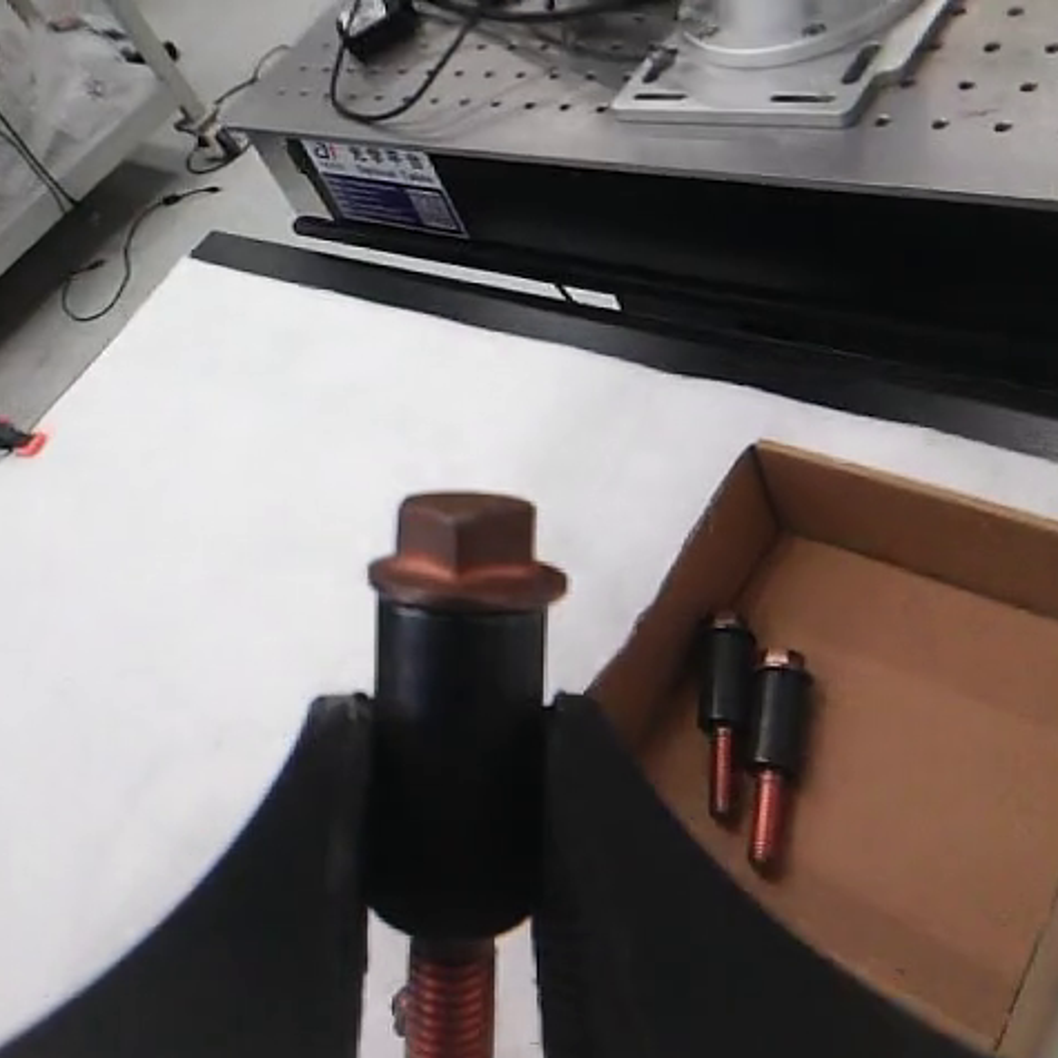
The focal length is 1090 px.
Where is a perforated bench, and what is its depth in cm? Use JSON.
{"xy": [978, 101], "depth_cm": 44.3}
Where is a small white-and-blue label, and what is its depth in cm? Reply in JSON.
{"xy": [379, 174], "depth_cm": 67.1}
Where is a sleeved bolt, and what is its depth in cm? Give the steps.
Position in the image: (464, 549)
Edge pixels: (374, 779), (543, 782)
Span in the image = √((543 − 374)² + (782 − 779)²) = 169 px
True span ≈ 1.7 cm
Depth = focal length × true span / span in the image = 1090 × 1.7 / 169 = 11.0 cm
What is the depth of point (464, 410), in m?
0.54
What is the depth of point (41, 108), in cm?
228.6
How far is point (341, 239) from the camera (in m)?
0.76
